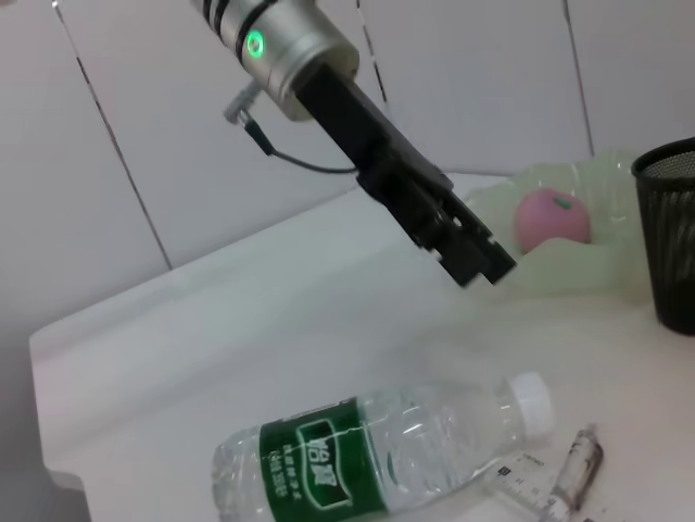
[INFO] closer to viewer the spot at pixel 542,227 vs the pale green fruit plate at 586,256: pale green fruit plate at 586,256
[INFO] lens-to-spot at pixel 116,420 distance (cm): 54.8
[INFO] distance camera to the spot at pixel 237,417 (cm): 49.1
